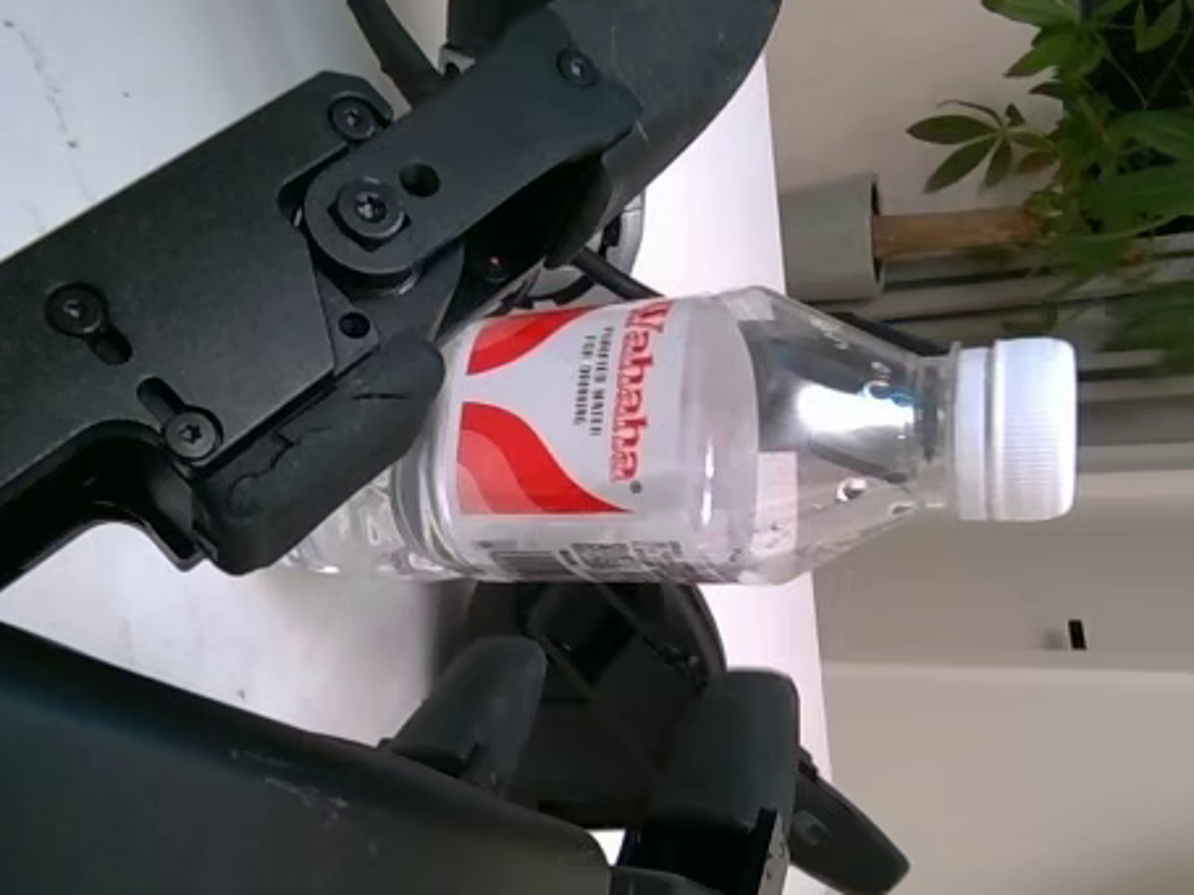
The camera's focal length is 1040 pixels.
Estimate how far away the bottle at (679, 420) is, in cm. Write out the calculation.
Actual size ≈ 5.3 cm
Opposite edges: (679, 297), (679, 581)
Size in pixels = 581 − 297 = 284 px
Depth = focal length × actual size / size in pixels = 1040 × 5.3 / 284 = 19.4 cm
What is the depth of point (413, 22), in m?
0.29
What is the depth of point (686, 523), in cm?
18.6
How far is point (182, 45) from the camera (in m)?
0.22
